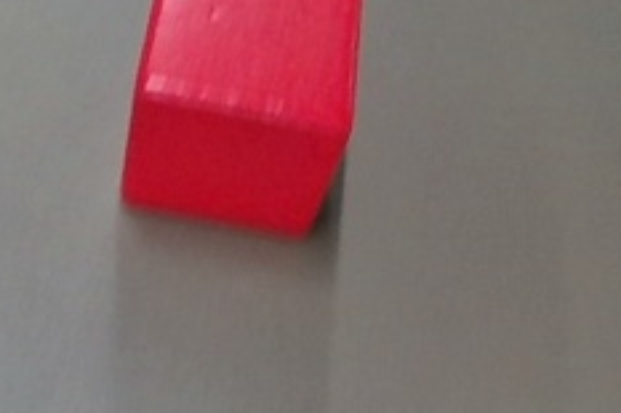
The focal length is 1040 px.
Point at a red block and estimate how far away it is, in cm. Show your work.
Pixel: (246, 70)
Endpoints: (139, 66), (353, 106)
Size in pixels = sqrt((353 - 139)^2 + (106 - 66)^2) = 218 px
Physical size ≈ 4.8 cm
Depth = focal length * physical size / size in pixels = 1040 * 4.8 / 218 = 22.9 cm
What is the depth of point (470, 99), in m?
0.30
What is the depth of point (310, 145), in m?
0.23
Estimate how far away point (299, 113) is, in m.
0.23
